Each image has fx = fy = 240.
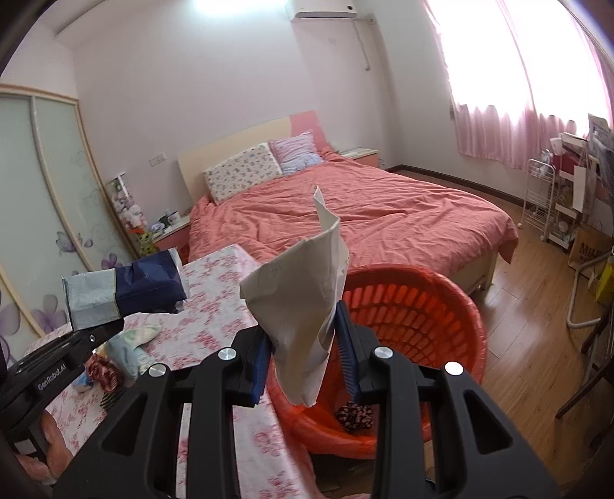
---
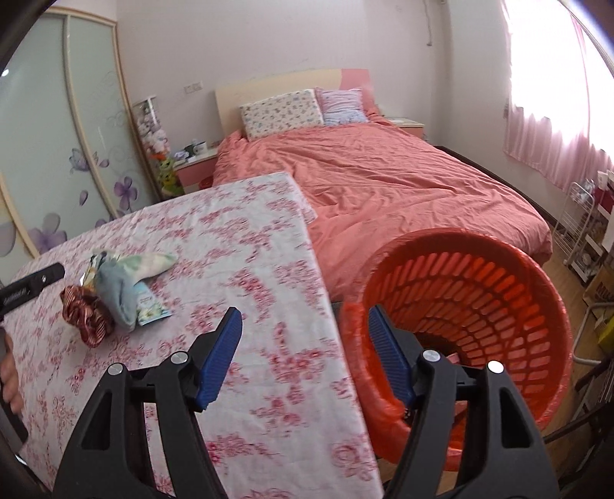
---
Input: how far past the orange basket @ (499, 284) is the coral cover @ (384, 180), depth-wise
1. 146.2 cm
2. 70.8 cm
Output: 2
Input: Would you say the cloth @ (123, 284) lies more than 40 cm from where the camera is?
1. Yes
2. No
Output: 2
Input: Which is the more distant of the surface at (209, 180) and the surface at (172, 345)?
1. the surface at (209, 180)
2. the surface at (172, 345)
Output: 1
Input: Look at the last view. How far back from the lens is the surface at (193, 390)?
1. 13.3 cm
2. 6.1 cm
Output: 2
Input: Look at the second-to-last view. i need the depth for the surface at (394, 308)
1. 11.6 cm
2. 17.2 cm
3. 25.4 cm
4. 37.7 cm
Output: 4
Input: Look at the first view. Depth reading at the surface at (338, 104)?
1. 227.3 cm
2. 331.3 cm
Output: 1
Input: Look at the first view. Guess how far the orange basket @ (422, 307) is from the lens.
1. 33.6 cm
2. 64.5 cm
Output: 1
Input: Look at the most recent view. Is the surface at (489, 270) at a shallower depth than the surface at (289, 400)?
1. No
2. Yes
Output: 1
